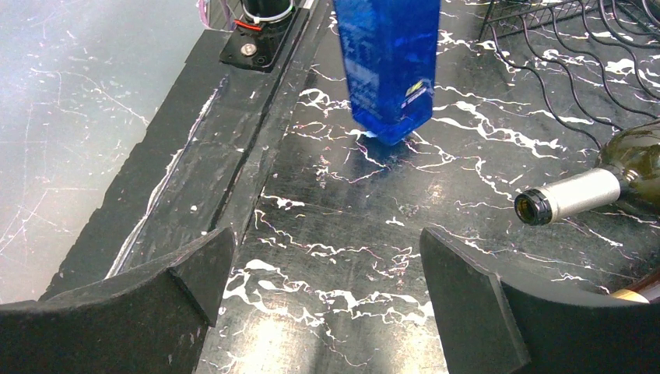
which one closer to gripper, the dark green wine bottle @ <622, 181> or the blue bottle @ <388, 27>?
The blue bottle
